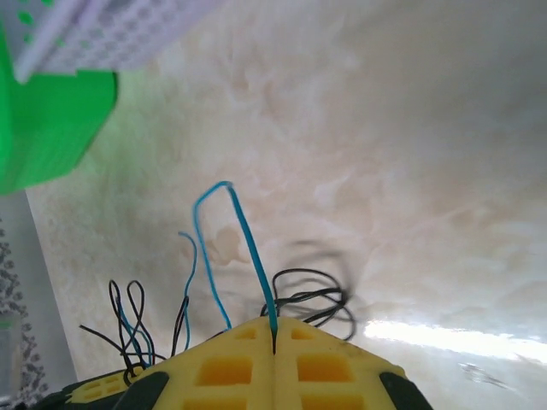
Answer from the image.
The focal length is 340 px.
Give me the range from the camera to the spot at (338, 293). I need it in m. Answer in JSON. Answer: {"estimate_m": 0.18}
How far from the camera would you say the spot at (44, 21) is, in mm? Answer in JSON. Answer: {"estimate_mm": 159}
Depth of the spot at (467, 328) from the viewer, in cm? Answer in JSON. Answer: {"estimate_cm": 14}
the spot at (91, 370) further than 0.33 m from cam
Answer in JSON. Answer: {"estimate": true}
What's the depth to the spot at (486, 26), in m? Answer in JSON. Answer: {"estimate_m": 0.12}
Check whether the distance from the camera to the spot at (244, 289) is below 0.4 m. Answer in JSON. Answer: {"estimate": true}
